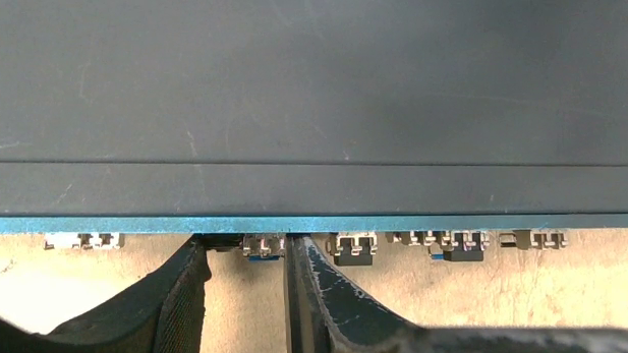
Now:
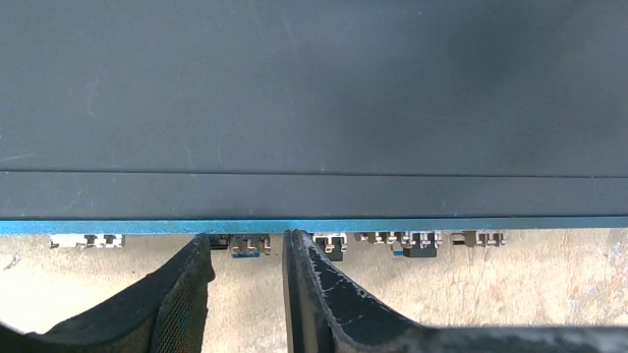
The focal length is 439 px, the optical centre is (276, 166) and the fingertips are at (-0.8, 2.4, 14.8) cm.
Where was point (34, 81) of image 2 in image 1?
[21, 63]
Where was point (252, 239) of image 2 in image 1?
[266, 239]
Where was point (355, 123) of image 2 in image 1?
[384, 105]
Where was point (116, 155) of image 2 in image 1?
[111, 144]
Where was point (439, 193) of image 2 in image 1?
[485, 186]
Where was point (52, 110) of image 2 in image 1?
[40, 94]
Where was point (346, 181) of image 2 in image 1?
[374, 172]
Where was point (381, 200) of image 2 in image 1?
[416, 194]
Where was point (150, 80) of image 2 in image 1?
[149, 60]
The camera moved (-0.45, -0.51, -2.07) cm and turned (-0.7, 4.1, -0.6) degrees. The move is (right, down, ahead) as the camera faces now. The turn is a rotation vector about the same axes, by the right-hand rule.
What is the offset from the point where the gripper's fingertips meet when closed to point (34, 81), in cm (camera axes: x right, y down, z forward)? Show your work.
Match in image 1: (21, 63)
Lens distortion: small
Corrected for the turn = (21, 63) rotated by (0.7, -4.1, 0.6) degrees = (-23, 49)
Parallax in x = -23 - 34 = -57 px
Pixels from centre = -23 - 276 = -299 px
Depth = (focal length * move right - pixels from centre * move ahead) / parallax = (439 * (-0.45) - (-299) * (-2.07)) / (-57) = (-197.55 - 618.93) / (-57) = -816.48 / (-57) = 14.3 cm
Right of the camera = (x - centre x) * depth / focal length = (34 - 276) * 14.3 / 439 = -7.9 cm
Down from the camera = (y - centre y) * depth / focal length = (81 - 166) * 14.3 / 439 = -2.8 cm
From the fingertips = (right, down, depth) - fingertips = (-7.9, -2.8, 14.3) - (-0.8, 2.4, 14.8) = (-7.1, -5.2, -0.5) cm
Would the fingertips close on that exact spot? no
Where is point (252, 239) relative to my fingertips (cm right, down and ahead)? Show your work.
Match in image 1: (266, 239)
Lens distortion: small
Corrected for the turn = (266, 239) rotated by (0.7, -4.1, 0.6) degrees = (234, 234)
Parallax in x = 234 - 252 = -18 px
Pixels from centre = 234 - 276 = -42 px
Depth = (focal length * move right - pixels from centre * move ahead) / parallax = (439 * (-0.45) - (-42) * (-2.07)) / (-18) = (-197.55 - 86.94) / (-18) = -284.49 / (-18) = 15.8 cm
Right of the camera = (x - centre x) * depth / focal length = (252 - 276) * 15.8 / 439 = -0.9 cm
Down from the camera = (y - centre y) * depth / focal length = (239 - 166) * 15.8 / 439 = 2.6 cm
From the fingertips = (right, down, depth) - fingertips = (-0.9, 2.6, 15.8) - (-0.8, 2.4, 14.8) = (-0.1, 0.2, 1.0) cm
Would the fingertips close on that exact spot? yes
